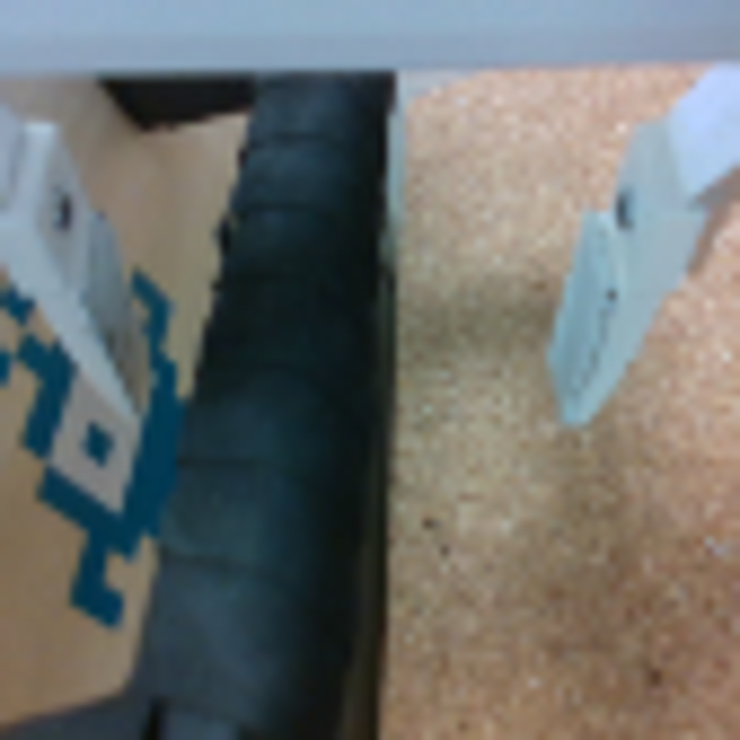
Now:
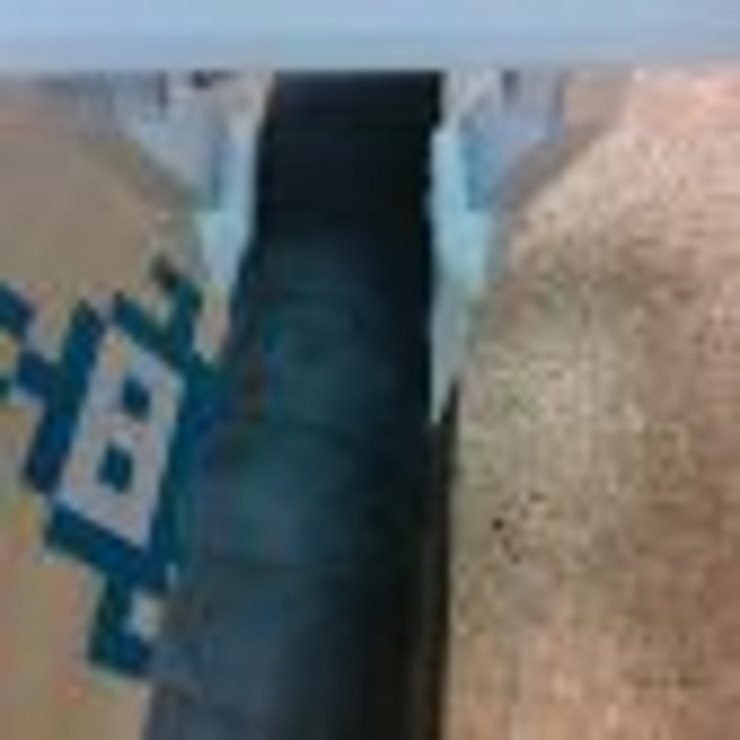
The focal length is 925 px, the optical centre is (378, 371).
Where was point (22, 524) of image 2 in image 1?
[20, 479]
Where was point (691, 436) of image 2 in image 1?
[598, 440]
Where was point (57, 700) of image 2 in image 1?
[46, 635]
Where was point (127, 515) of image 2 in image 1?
[105, 484]
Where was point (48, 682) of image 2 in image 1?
[39, 618]
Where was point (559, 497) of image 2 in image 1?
[485, 496]
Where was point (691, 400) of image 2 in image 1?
[598, 410]
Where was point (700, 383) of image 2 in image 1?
[605, 395]
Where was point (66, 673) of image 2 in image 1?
[54, 613]
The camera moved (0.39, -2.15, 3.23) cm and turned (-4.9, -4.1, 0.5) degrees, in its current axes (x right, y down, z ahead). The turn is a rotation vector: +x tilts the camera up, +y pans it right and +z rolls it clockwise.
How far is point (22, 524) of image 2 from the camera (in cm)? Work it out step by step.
In image 1: (20, 479)
Lens distortion: small
With the camera's turn undone = (20, 479) rotated by (4.9, 4.1, -0.5) degrees = (97, 400)
Parallax in y = 400 - 524 = -124 px
Pixels from centre = 400 - 371 = 29 px
Depth = (focal length · move down - pixels from centre · move ahead) / parallax = (925 · (-2.15) - 29 · 3.23) / (-124) = (-1988.75 - 93.67) / (-124) = -2082.42 / (-124) = 16.8 cm
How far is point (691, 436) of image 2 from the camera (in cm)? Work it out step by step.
In image 1: (598, 440)
Lens distortion: small
With the camera's turn undone = (598, 440) rotated by (4.9, 4.1, -0.5) degrees = (669, 359)
Parallax in y = 359 - 436 = -77 px
Pixels from centre = 359 - 371 = -12 px
Depth = (focal length · move down - pixels from centre · move ahead) / parallax = (925 · (-2.15) - (-12) · 3.23) / (-77) = (-1988.75 - (-38.76)) / (-77) = -1949.99 / (-77) = 25.3 cm
